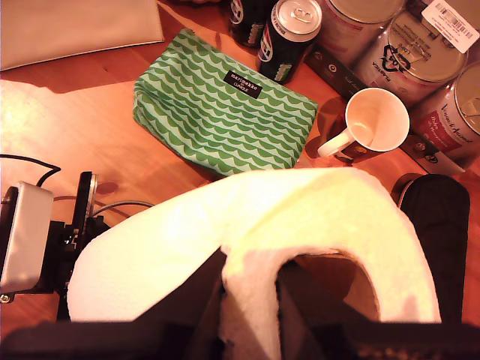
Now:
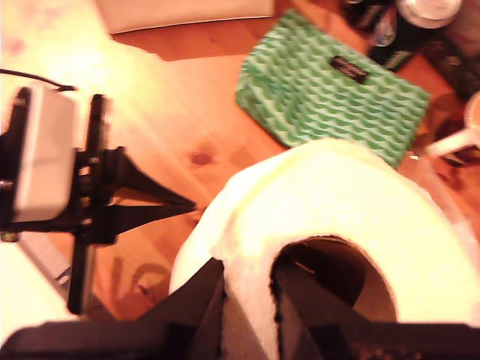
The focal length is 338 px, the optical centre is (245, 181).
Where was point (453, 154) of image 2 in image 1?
[341, 151]
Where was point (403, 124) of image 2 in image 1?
[292, 132]
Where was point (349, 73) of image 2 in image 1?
[242, 87]
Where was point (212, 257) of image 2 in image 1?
moved
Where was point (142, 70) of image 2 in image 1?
[33, 105]
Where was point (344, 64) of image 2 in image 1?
[237, 79]
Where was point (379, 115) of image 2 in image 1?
[271, 125]
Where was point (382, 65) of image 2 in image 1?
[271, 79]
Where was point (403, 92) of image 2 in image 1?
[291, 103]
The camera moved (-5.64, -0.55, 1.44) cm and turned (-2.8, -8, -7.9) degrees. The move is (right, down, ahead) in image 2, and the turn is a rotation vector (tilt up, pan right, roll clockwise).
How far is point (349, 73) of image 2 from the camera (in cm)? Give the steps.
Match in image 1: (242, 87)
Lens distortion: small
Corrected for the turn = (242, 87) rotated by (2.8, 8, 7.9) degrees = (304, 72)
Disparity in x = 304 − 349 = -45 px
Pixels from centre = 304 − 245 = 59 px
Depth = (focal length × move right − pixels from centre × move ahead) / disparity = (338 × (-5.64) − 59 × 1.44) / (-45) = (-1906.32 − 84.96) / (-45) = -1991.28 / (-45) = 44.3 cm
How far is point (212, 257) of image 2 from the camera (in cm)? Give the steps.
Match in image 1: it moved, so can't triangulate
Depth ≈ 11.0 cm
